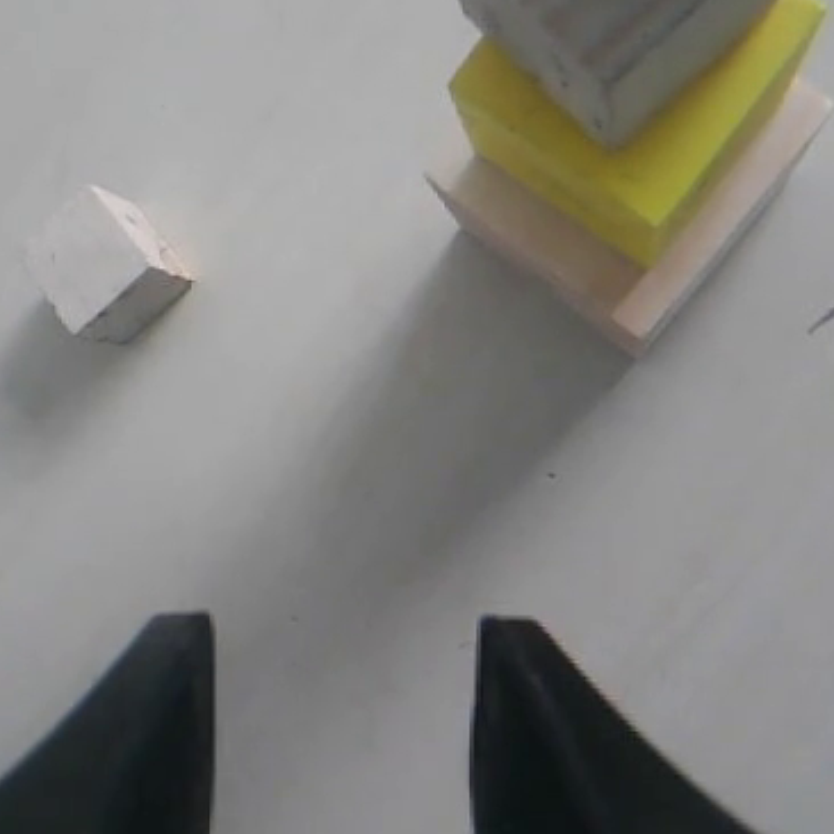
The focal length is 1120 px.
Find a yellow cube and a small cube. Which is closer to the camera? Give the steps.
Yellow cube: pixel (632, 194), depth ~ 25.3 cm
Small cube: pixel (101, 263), depth ~ 39.5 cm
Comparison: 25.3 < 39.5
Closer to the camera: yellow cube
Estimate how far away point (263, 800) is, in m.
0.415
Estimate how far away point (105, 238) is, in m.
0.395
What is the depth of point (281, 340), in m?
0.420
